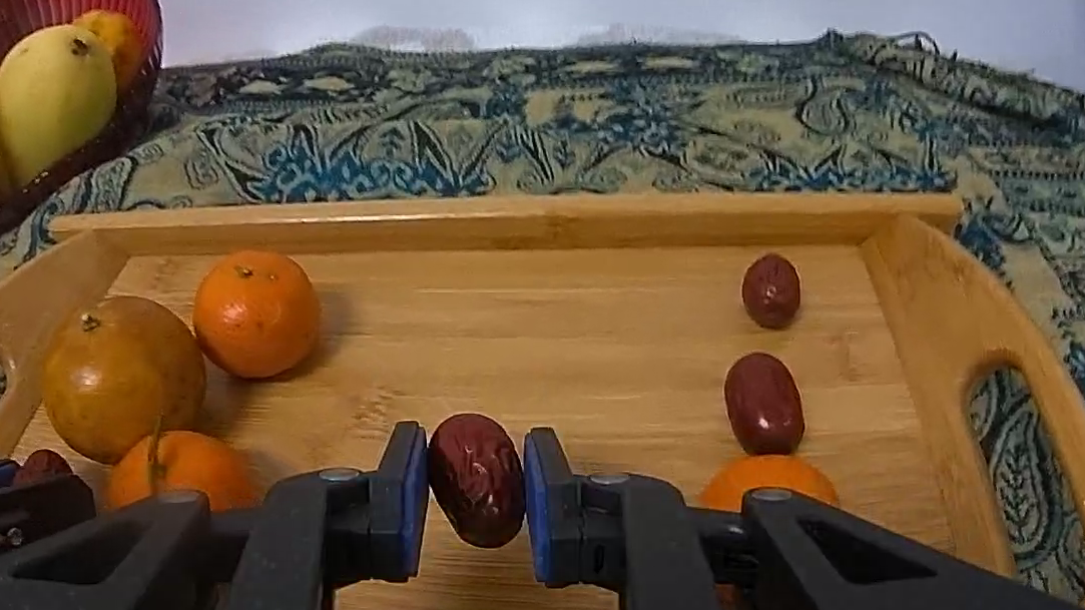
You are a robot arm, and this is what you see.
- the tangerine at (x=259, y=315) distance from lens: 223 millimeters
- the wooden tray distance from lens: 243 millimeters
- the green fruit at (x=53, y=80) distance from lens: 345 millimeters
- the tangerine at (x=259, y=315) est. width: 41 millimeters
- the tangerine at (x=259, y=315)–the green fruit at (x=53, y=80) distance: 230 millimeters
